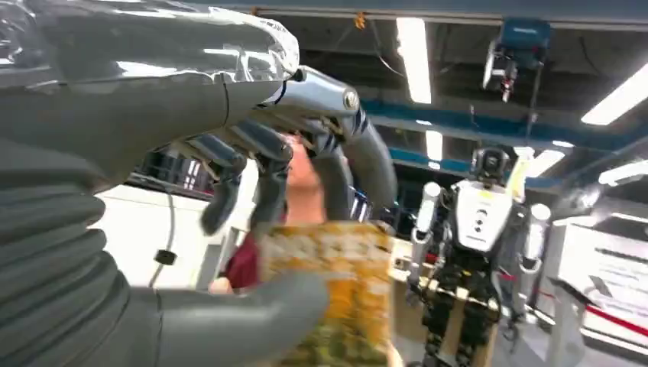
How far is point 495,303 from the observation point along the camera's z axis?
6.108 feet
